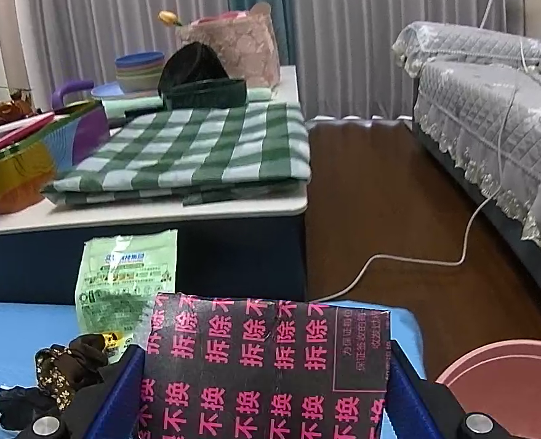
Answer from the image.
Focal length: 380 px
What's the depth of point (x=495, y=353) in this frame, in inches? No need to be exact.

Around 12 in

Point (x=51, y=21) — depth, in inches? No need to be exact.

Around 71 in

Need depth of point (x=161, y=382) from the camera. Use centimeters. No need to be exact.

Around 10 cm

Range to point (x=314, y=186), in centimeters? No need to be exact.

Around 135 cm

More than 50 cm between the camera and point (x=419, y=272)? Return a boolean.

True

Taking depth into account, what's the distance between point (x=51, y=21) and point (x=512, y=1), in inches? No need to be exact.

Around 107 in

